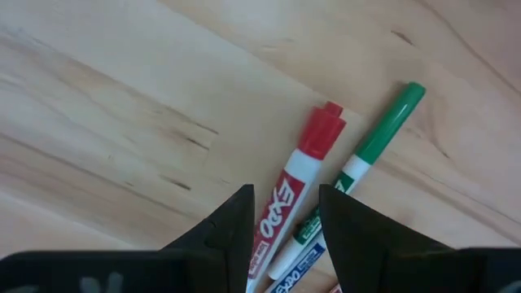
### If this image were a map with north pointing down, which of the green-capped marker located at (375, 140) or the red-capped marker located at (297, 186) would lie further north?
the red-capped marker

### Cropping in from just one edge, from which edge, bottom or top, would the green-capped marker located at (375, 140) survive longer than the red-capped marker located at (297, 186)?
bottom

